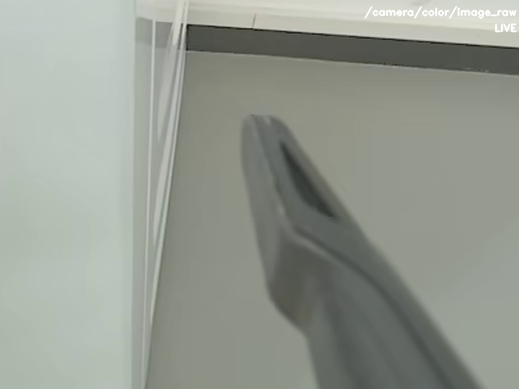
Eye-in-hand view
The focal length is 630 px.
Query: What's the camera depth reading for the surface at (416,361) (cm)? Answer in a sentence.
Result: That's 7.7 centimetres.
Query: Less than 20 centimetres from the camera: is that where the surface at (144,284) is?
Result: No.
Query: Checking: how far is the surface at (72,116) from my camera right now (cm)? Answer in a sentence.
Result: Its depth is about 22.5 centimetres.
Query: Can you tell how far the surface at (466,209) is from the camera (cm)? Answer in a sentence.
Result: It's about 74.9 centimetres away.
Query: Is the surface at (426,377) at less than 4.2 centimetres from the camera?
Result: No.
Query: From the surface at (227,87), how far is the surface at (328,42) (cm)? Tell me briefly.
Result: 15.8 centimetres
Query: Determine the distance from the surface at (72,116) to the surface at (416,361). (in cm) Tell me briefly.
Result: 17.7 centimetres
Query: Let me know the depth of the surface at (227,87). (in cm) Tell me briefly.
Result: Depth: 85.2 centimetres.
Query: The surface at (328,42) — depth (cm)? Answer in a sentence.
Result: I'd say 89.6 centimetres.
